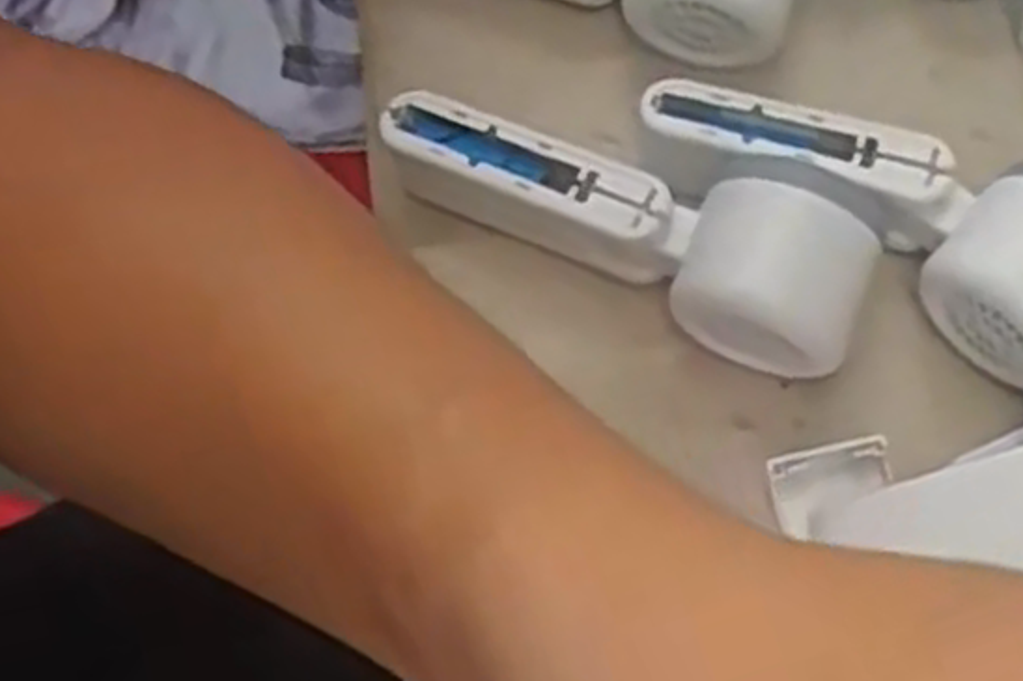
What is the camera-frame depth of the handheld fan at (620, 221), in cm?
44.4
